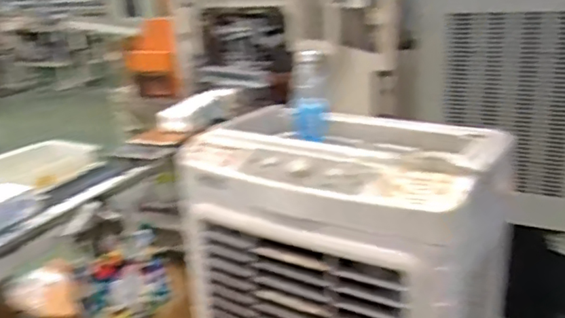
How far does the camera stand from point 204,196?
1.066 metres

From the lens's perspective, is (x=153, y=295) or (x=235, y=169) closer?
(x=235, y=169)

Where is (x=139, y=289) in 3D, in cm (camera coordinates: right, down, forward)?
(-48.5, 44.1, 183.6)

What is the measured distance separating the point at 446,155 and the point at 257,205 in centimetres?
39.8

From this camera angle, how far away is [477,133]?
104.3 centimetres

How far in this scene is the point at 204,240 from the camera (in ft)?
3.627

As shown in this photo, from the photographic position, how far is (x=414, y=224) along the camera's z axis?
2.722 feet

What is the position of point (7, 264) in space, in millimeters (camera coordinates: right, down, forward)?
(-764, 293, 1503)

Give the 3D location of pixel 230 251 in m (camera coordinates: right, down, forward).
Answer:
(-0.102, 0.183, 1.068)

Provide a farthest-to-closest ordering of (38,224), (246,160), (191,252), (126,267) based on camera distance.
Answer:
(126,267) > (38,224) > (191,252) > (246,160)

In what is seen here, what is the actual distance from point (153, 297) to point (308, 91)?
1073mm

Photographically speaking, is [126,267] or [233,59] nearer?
[126,267]

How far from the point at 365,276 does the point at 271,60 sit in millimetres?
2063

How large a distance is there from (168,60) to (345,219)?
211.8 cm

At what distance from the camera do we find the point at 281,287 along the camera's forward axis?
40.04 inches

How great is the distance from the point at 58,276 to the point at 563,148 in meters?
1.937

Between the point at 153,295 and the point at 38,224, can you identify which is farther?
the point at 153,295

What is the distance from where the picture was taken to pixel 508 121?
195.9 cm

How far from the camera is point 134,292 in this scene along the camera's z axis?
1.826 meters

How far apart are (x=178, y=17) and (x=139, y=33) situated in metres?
0.279

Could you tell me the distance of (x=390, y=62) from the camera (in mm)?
2020

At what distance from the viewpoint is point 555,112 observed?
1.851 meters

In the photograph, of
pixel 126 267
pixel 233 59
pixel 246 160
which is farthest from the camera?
pixel 233 59
